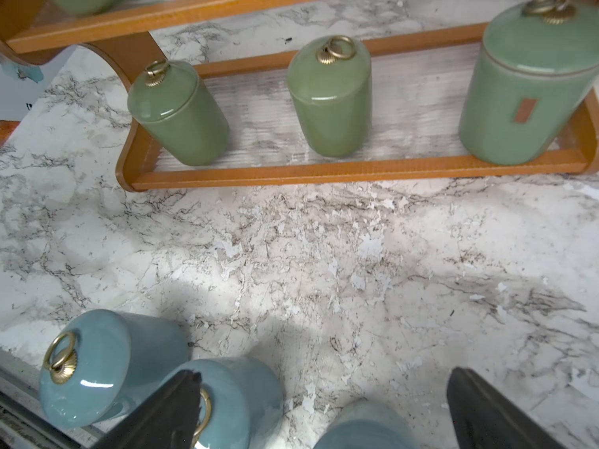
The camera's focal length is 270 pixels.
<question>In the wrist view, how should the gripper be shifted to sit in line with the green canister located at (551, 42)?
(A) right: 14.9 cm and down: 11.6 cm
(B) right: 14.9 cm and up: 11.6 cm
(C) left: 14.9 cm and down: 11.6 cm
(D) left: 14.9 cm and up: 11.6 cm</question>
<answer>(B)</answer>
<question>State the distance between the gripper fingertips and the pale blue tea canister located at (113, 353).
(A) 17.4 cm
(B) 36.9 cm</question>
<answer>(A)</answer>
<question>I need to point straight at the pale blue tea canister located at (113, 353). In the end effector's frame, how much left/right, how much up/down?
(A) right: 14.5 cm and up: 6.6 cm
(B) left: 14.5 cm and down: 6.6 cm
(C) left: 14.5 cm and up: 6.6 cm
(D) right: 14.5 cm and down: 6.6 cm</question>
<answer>(B)</answer>
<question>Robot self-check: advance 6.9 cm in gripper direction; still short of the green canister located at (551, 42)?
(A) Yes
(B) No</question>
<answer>(A)</answer>
